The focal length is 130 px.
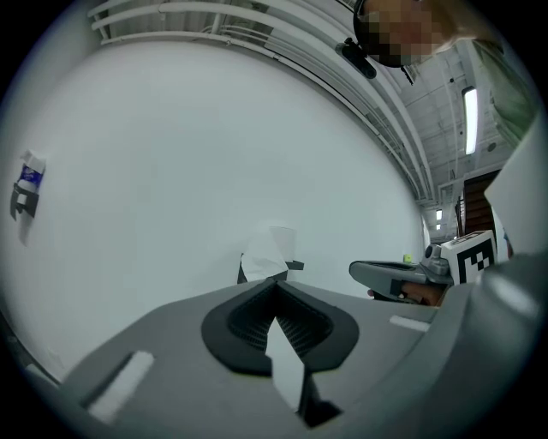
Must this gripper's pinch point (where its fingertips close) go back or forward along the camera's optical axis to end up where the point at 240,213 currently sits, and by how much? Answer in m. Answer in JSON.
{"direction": "forward", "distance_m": 0.286}

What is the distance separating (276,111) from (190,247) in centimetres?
72.0

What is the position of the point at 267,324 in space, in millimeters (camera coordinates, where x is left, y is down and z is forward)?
(6, 93, 94)

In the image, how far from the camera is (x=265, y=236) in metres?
0.414

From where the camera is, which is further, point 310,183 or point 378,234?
point 378,234

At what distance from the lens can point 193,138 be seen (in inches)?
14.67

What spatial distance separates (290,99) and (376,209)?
0.909 metres

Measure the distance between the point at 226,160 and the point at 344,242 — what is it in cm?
60.2

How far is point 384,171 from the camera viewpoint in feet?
3.168

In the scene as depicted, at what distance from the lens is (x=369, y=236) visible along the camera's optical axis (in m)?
0.650

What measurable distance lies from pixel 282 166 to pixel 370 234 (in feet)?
2.076

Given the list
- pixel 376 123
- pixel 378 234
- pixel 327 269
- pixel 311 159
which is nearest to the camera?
pixel 327 269

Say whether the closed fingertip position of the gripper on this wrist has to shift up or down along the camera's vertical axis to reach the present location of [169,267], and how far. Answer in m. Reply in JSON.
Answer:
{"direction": "down", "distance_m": 0.084}

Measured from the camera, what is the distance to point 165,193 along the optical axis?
313 mm

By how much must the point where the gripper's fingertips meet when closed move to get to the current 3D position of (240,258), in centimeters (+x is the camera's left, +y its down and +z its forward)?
(11.1, 6.8, 26.0)

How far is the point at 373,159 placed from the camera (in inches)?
35.65

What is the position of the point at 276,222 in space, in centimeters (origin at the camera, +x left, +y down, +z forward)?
(-0.5, 1.5, 44.1)

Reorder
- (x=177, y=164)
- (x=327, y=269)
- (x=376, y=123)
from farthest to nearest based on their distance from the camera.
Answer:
(x=376, y=123) > (x=327, y=269) > (x=177, y=164)

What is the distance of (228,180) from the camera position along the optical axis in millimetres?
399

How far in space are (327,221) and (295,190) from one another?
195mm

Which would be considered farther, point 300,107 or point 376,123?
point 376,123

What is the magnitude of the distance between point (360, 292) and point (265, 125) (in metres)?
0.946

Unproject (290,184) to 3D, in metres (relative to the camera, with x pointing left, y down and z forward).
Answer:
(-0.063, -0.131, 0.496)

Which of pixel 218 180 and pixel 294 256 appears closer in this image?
pixel 218 180

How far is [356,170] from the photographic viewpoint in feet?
2.382

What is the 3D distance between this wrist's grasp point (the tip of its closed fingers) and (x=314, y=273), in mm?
420

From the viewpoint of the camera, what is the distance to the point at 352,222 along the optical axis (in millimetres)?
606
